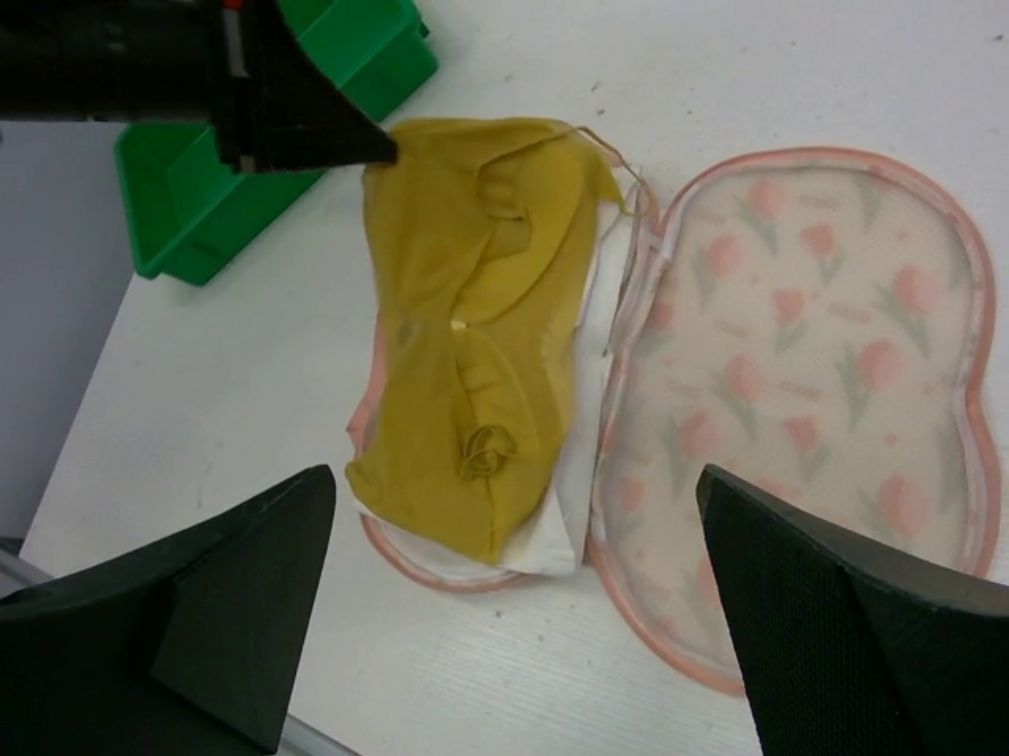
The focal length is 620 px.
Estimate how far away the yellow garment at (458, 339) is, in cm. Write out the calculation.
True size ≈ 26.3 cm
Edges: (417, 533), (506, 120)
Apparent size = √((506 - 417)² + (533 - 120)²) = 422 px
Depth = focal length × true size / apparent size = 620 × 26.3 / 422 = 38.6 cm
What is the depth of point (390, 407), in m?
0.41
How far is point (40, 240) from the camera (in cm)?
68.4
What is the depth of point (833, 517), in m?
0.32
